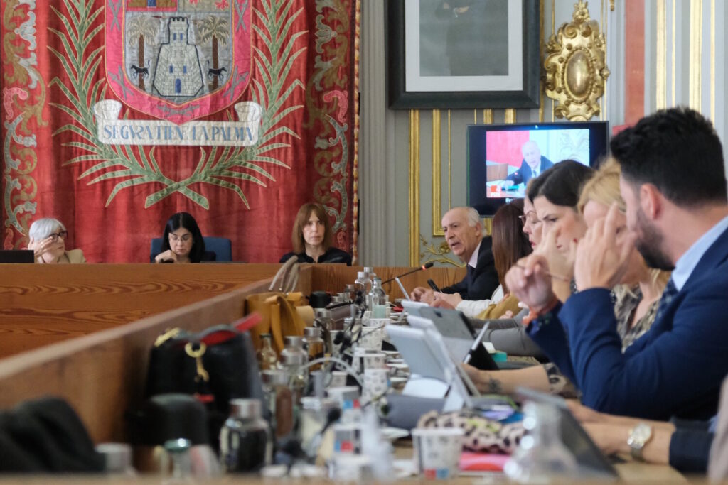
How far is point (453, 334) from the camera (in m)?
4.98
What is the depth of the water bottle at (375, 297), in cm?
660.0
